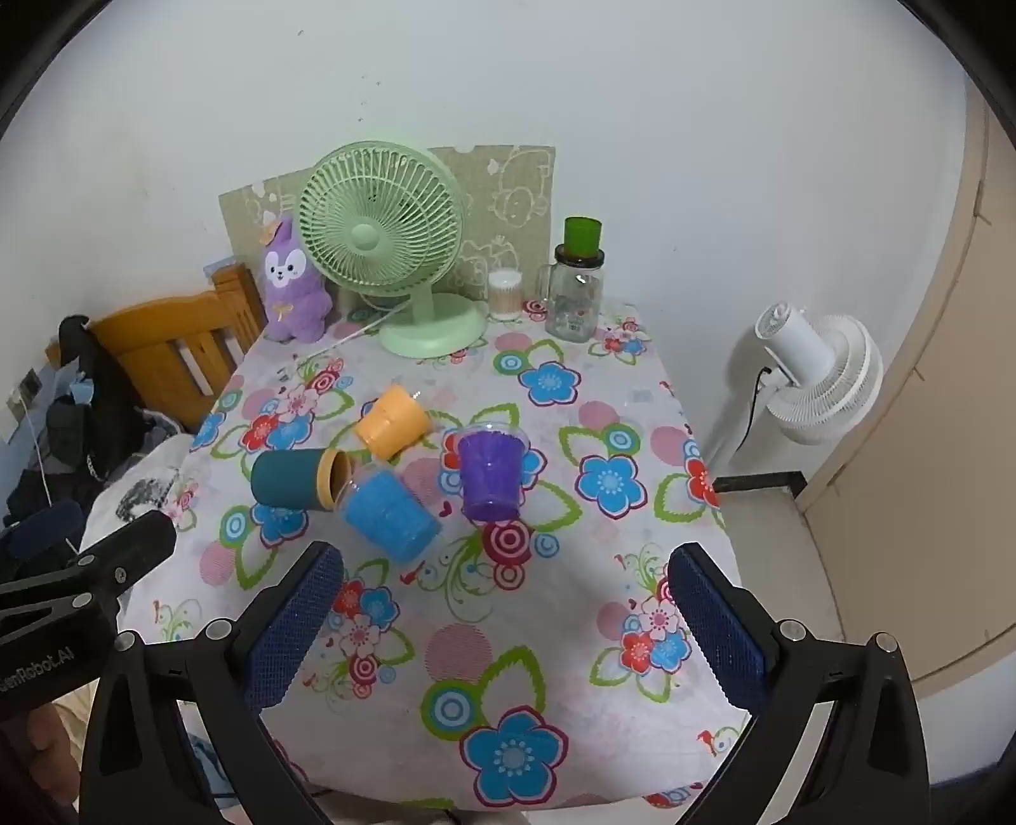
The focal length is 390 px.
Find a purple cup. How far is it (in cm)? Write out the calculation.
Pixel: (492, 450)
Endpoints: (460, 472), (521, 472)
Size in pixels = 521 - 460 = 61 px
Actual size ≈ 5.8 cm
Distance = focal length · actual size / size in pixels = 390 · 5.8 / 61 = 37.1 cm
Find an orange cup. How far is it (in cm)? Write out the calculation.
Pixel: (397, 419)
Endpoints: (364, 443), (417, 402)
Size in pixels = √((417 - 364)² + (443 - 402)²) = 67 px
Actual size ≈ 7.3 cm
Distance = focal length · actual size / size in pixels = 390 · 7.3 / 67 = 42.5 cm
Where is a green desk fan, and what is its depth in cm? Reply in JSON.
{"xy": [379, 210], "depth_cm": 36.4}
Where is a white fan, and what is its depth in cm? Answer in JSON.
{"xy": [827, 382], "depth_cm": 54.3}
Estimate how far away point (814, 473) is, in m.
1.110
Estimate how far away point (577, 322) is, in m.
0.563
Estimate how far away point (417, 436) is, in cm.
44.1
